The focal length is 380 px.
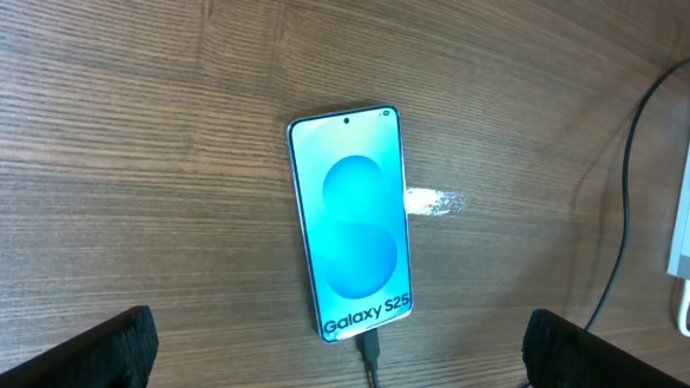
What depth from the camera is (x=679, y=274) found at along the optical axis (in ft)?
1.445

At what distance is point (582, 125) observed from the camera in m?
0.319

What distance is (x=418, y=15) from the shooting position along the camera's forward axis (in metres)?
0.232

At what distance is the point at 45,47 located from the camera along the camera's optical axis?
162 mm

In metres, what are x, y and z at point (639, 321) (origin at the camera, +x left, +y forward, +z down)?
(-0.341, 0.437, 0.147)

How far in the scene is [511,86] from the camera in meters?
0.276

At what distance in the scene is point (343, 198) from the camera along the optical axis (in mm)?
228

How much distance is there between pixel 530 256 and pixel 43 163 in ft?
1.116

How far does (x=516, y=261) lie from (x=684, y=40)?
268mm

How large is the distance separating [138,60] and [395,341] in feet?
0.792

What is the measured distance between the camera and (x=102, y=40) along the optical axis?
169 mm

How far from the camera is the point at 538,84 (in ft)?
0.941

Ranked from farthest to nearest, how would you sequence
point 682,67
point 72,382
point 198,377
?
1. point 682,67
2. point 198,377
3. point 72,382

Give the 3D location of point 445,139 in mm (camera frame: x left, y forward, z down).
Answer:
(-68, 261, -37)

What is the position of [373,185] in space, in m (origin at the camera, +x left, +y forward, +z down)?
(-0.017, 0.234, -0.005)

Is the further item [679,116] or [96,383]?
[679,116]

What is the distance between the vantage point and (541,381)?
0.289 ft

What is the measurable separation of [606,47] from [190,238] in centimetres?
34.8

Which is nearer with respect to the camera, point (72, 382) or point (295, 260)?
point (72, 382)

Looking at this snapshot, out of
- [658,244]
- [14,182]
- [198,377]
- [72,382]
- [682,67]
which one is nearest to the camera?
[72,382]

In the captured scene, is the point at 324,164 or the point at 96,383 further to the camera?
the point at 324,164

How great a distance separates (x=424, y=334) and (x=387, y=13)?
8.97 inches

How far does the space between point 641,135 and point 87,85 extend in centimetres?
43.8
